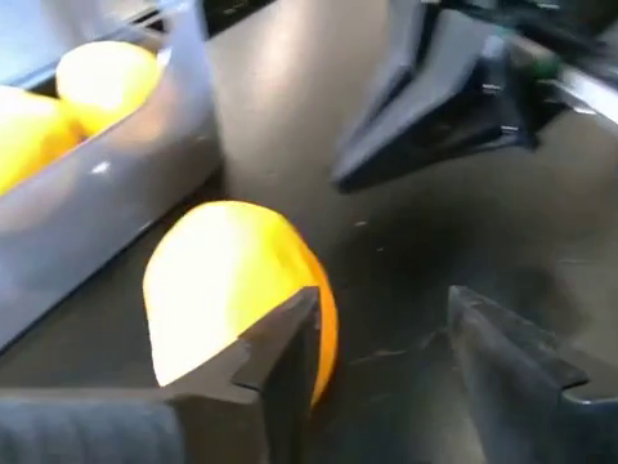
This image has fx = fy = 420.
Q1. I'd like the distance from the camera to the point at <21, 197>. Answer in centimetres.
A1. 15.2 centimetres or so.

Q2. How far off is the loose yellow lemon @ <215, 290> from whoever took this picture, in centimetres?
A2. 11.8 centimetres from the camera.

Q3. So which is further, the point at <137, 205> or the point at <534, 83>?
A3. I think the point at <137, 205>.

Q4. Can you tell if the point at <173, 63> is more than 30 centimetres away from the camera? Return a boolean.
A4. False

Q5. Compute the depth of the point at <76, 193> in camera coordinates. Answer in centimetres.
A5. The depth is 16.7 centimetres.

